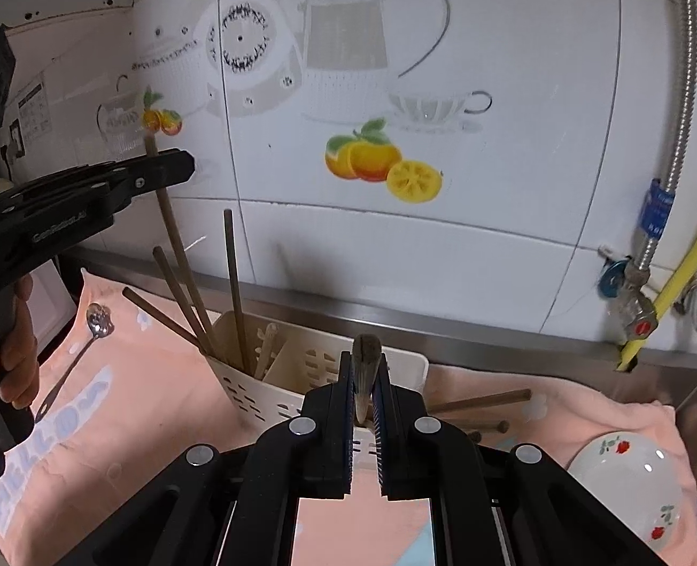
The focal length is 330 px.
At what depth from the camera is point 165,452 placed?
0.314m

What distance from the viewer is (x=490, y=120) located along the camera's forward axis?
0.207 metres

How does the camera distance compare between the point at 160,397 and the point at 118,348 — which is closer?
the point at 160,397

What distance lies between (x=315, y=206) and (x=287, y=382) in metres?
0.172

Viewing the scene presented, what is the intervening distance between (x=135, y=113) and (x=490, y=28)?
368 millimetres

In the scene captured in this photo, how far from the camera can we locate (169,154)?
15.4 centimetres

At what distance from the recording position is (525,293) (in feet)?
0.941

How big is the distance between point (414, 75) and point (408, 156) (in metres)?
0.067

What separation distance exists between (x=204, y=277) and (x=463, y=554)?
0.420 metres

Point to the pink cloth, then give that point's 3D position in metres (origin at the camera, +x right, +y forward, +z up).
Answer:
[146, 429], at (-0.263, 0.336, -0.189)

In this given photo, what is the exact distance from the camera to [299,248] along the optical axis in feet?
1.105

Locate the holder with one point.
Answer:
[274,387]

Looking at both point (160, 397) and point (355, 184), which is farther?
point (160, 397)

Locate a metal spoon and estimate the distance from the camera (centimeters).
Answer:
[91,334], 45.8 centimeters

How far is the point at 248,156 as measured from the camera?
0.286 m

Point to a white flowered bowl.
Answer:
(632, 479)

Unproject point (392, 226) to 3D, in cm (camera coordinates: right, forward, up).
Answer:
(3.9, 29.0, 5.0)

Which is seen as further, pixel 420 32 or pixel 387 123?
pixel 387 123

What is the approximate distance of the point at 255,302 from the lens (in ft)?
1.206

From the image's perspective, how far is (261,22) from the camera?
0.664 ft

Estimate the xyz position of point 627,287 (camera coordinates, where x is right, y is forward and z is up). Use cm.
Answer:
(23.7, 20.6, -0.5)
